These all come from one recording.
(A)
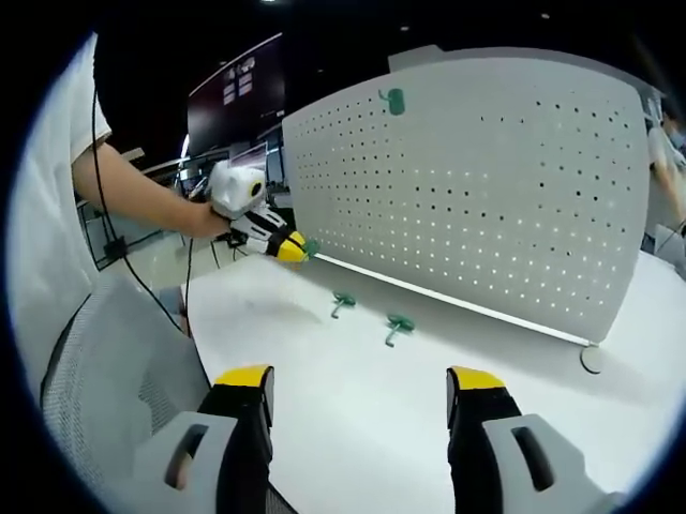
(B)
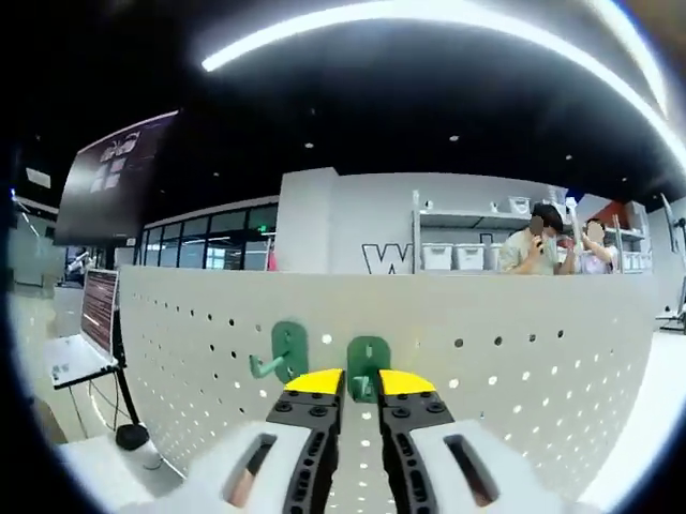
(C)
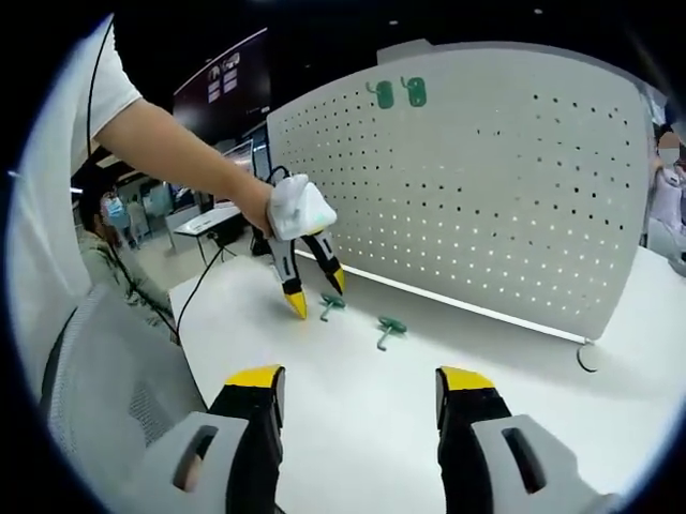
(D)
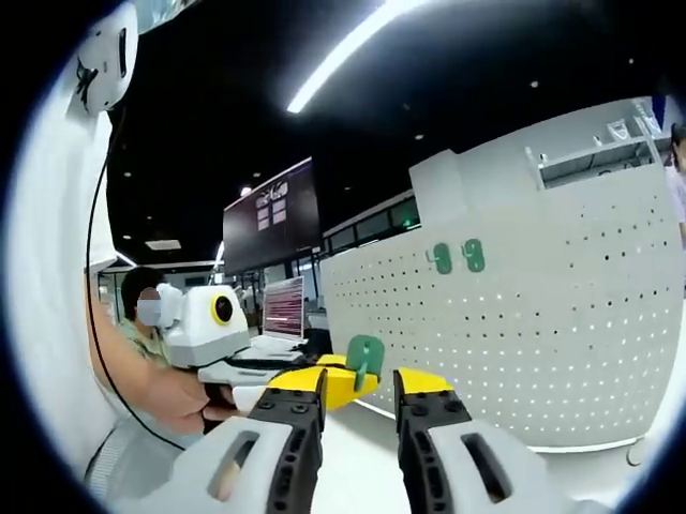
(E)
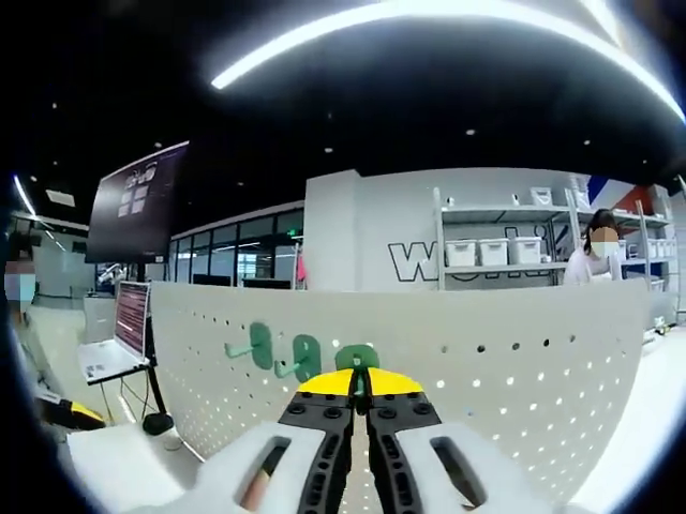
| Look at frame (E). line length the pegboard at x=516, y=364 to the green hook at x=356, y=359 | 11.0 cm |
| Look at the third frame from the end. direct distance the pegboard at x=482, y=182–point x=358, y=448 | 32.0 cm |
